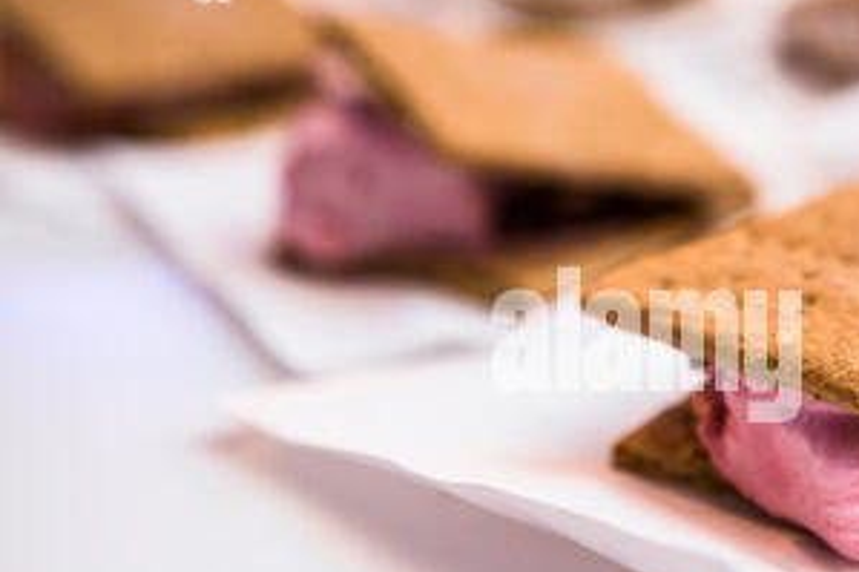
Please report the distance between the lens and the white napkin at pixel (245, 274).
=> 15.9 inches
